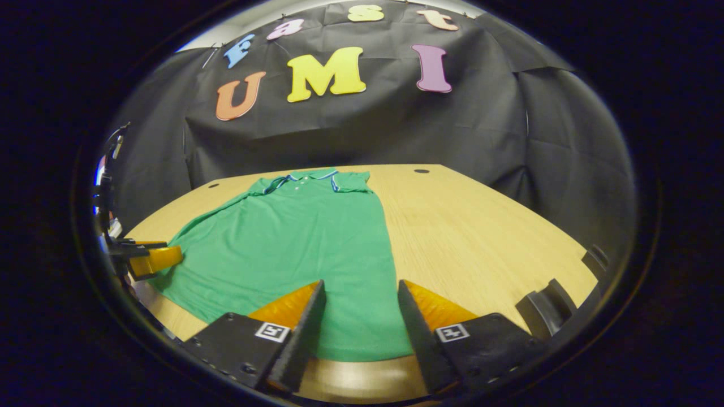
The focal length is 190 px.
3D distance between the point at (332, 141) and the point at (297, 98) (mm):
287
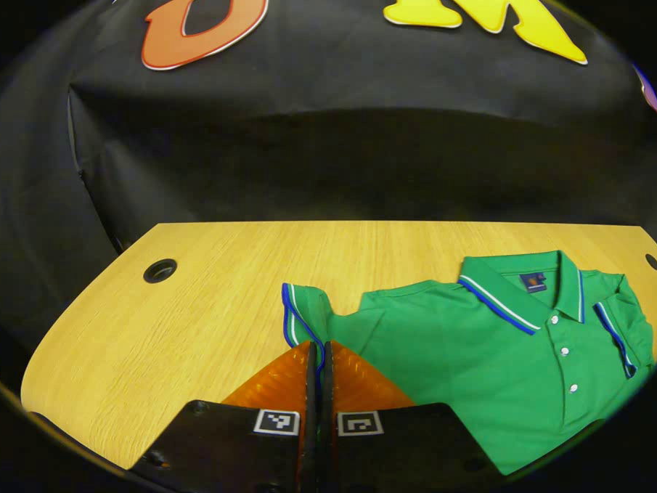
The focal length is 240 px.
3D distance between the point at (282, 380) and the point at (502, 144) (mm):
396
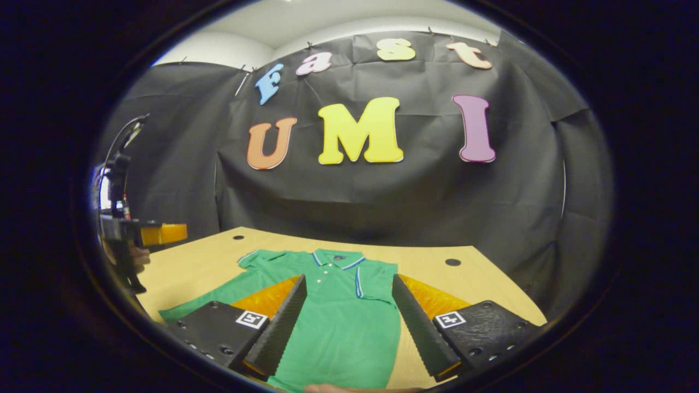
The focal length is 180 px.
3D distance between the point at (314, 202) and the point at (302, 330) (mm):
557
